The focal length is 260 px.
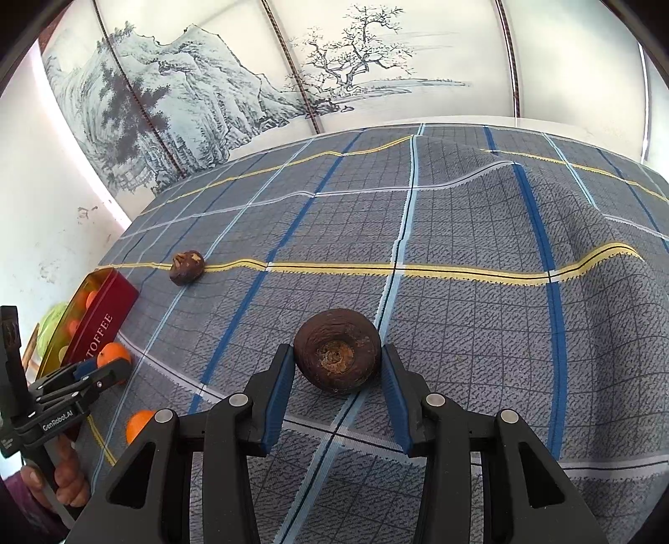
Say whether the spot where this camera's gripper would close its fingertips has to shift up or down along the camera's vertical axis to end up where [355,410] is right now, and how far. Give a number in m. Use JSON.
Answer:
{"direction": "down", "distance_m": 0.025}

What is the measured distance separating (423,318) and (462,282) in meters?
0.04

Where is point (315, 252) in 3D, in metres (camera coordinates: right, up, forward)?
(-0.016, 0.025, 0.203)

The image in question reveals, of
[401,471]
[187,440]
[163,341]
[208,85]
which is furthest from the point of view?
[208,85]

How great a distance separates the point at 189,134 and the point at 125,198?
0.52 metres

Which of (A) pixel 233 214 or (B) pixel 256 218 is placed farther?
(A) pixel 233 214

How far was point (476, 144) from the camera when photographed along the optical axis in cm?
26.0

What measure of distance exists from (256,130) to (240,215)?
446 mm

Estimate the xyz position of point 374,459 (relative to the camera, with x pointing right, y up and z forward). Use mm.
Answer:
(18, -78, 95)

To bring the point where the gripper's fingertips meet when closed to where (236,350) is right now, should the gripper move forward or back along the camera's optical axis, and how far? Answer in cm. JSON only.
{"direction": "forward", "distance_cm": 3.2}

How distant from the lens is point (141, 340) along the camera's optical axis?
204 millimetres

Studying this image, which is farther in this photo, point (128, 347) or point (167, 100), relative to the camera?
point (167, 100)

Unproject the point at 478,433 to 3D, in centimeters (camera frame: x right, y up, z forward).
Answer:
(4.5, -4.6, 6.1)

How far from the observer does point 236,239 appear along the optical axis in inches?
10.23

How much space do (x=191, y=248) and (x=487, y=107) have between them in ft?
2.06

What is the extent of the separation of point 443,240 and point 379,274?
5.4 centimetres

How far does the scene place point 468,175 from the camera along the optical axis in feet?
0.65

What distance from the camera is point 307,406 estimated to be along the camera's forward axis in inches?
4.78

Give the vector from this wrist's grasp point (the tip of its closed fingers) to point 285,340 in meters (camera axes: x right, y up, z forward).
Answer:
(-0.032, 0.001, 0.026)

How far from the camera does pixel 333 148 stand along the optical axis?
1.185 ft

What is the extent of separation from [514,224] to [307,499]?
21.4 cm

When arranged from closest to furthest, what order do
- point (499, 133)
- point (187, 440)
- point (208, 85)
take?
point (187, 440), point (499, 133), point (208, 85)

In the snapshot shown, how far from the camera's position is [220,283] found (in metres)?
0.22

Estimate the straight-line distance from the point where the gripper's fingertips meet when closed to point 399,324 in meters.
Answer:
0.04

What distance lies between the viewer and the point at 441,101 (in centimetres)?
42.5

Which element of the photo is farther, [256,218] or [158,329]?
[256,218]

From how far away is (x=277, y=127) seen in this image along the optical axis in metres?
0.58
